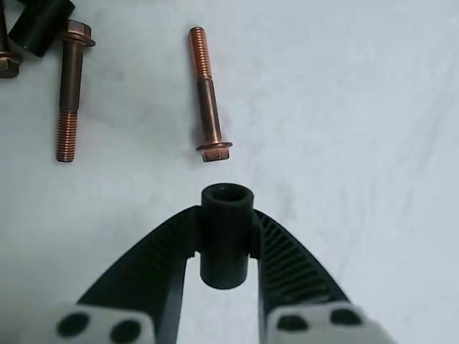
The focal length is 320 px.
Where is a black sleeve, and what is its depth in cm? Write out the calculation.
Pixel: (226, 251)
Edges: (226, 289), (229, 184)
Apparent size = sqrt((229 - 226)^2 + (289 - 184)^2) = 105 px
True size: about 4.4 cm
Distance from the camera = focal length * true size / apparent size = 320 * 4.4 / 105 = 13.4 cm
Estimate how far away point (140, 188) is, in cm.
19.0
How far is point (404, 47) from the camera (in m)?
0.195
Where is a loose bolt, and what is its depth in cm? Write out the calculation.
Pixel: (208, 93)
Edges: (188, 39), (217, 160)
Apparent size = sqrt((217 - 188)^2 + (160 - 39)^2) = 124 px
True size: about 7.2 cm
Distance from the camera = focal length * true size / apparent size = 320 * 7.2 / 124 = 18.6 cm
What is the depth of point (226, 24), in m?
0.186
